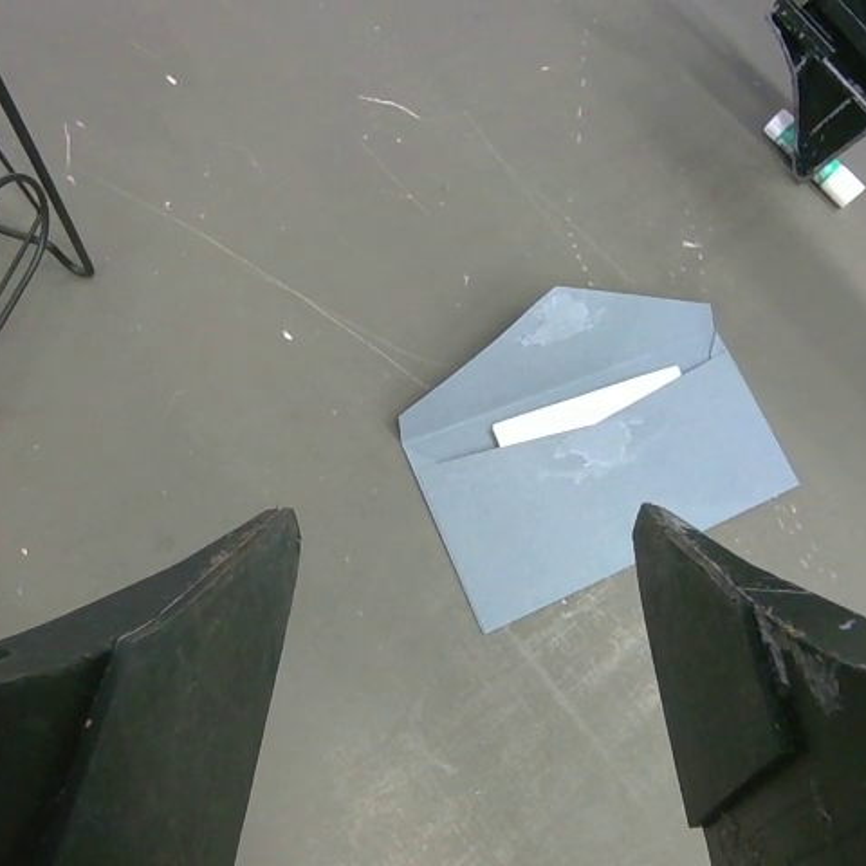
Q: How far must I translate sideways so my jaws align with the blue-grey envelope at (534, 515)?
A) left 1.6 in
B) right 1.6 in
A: B
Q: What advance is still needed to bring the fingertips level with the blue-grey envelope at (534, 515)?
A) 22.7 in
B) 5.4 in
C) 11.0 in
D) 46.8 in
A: B
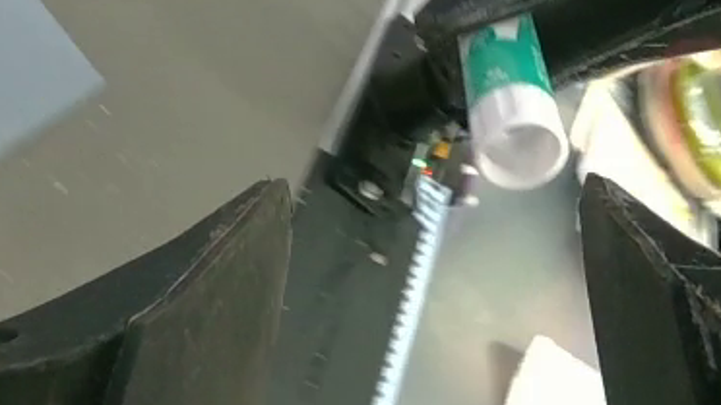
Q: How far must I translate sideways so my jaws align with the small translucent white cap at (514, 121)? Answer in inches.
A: Right 0.7 in.
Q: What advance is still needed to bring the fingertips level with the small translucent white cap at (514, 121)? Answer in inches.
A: 0.5 in.
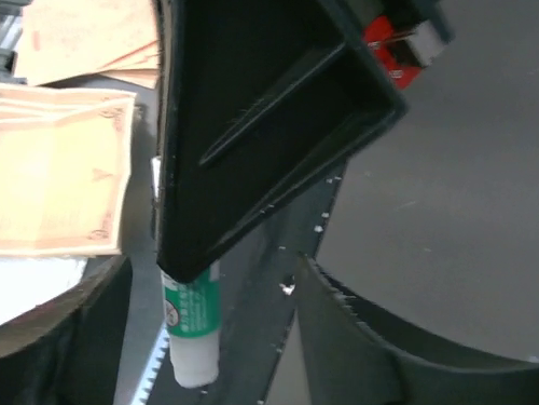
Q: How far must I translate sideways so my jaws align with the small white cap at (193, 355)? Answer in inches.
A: Left 0.3 in.
